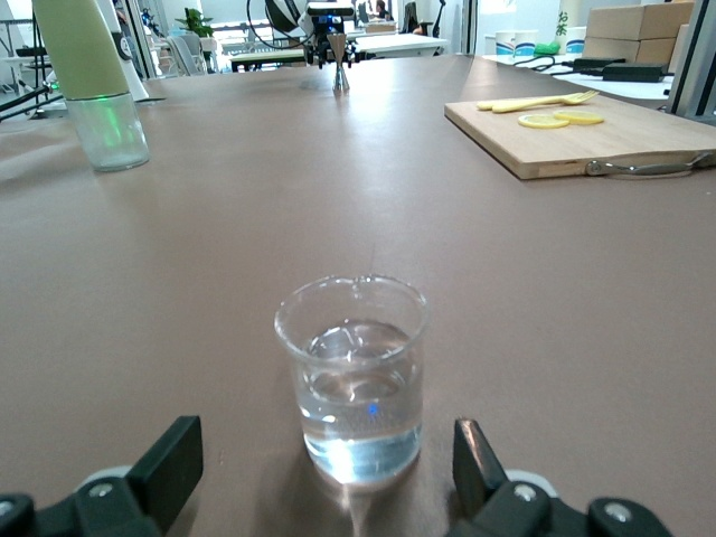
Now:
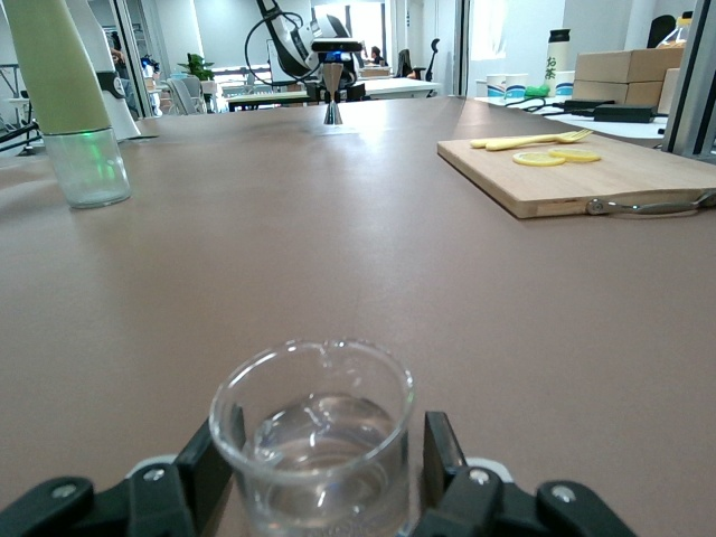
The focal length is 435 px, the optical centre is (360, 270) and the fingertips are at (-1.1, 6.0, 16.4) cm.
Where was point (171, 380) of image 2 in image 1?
[211, 326]
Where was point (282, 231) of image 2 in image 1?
[298, 191]
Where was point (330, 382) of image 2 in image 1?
[361, 310]
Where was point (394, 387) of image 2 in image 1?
[413, 312]
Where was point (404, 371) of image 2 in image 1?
[420, 298]
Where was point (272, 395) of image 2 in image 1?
[316, 320]
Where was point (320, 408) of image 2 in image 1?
[355, 332]
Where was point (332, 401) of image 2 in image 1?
[364, 328]
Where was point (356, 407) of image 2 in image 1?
[382, 333]
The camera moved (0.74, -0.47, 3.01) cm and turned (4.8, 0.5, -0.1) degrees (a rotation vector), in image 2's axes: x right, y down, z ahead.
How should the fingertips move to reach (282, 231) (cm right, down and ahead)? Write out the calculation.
Same point in image 1: (298, 191)
Lens distortion: small
With the camera's turn undone = (298, 191) rotated by (-4.8, -0.5, 0.1) degrees = (295, 228)
Disparity in x = 295 - 282 = 13 px
Pixels from centre = 295 - 360 = -65 px
Depth = (focal length * move right - pixels from centre * move ahead) / disparity = (435 * 0.74 - (-65) * 3.01) / 13 = (321.9 - (-195.65)) / 13 = 517.55 / 13 = 39.8 cm
Right of the camera = (x - centre x) * depth / focal length = (282 - 360) * 39.8 / 435 = -7.1 cm
Down from the camera = (y - centre y) * depth / focal length = (231 - 270) * 39.8 / 435 = -3.6 cm
From the fingertips = (right, down, depth) - fingertips = (-7.1, -3.6, 39.8) - (-1.1, 6.0, 16.4) = (-6.0, -9.6, 23.4) cm
Between the fingers? no
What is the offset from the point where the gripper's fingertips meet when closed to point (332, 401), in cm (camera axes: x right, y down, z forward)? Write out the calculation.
Same point in image 1: (364, 328)
Lens distortion: small
With the camera's turn undone = (364, 328) rotated by (-4.8, -0.5, 0.1) degrees = (360, 366)
Disparity in y = 366 - 401 = -35 px
Pixels from centre = 366 - 270 = 96 px
Depth = (focal length * move down - pixels from centre * move ahead) / disparity = (435 * (-0.47) - 96 * 3.01) / (-35) = (-204.45 - 288.96) / (-35) = -493.41 / (-35) = 14.1 cm
Right of the camera = (x - centre x) * depth / focal length = (332 - 360) * 14.1 / 435 = -0.9 cm
Down from the camera = (y - centre y) * depth / focal length = (401 - 270) * 14.1 / 435 = 4.2 cm
From the fingertips = (right, down, depth) - fingertips = (-0.9, 4.2, 14.1) - (-1.1, 6.0, 16.4) = (0.2, -1.8, -2.3) cm
Between the fingers? no
